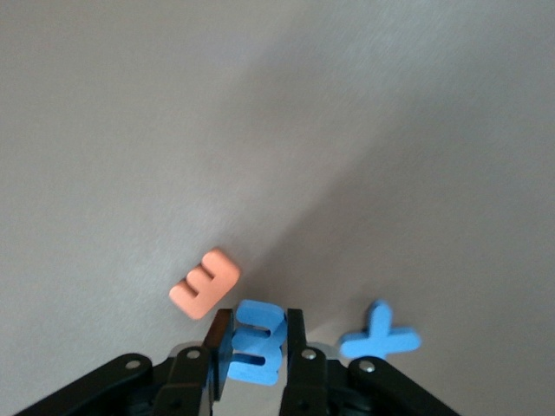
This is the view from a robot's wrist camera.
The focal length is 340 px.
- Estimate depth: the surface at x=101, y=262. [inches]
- 6.6 inches.
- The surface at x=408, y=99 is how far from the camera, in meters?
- 0.157 meters.
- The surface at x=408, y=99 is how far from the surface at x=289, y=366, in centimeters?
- 12.8 centimeters.
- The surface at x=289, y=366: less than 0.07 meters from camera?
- No.
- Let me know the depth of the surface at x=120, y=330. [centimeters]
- 17.2 centimeters.
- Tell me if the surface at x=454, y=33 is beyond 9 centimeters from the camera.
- Yes.
